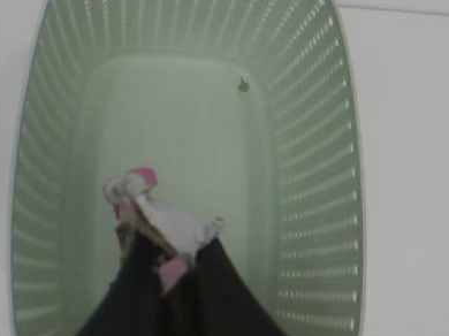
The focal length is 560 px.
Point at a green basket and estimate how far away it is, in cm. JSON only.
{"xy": [314, 227], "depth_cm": 29.8}
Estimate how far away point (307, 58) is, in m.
0.318
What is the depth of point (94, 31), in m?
0.337
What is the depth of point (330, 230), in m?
0.282
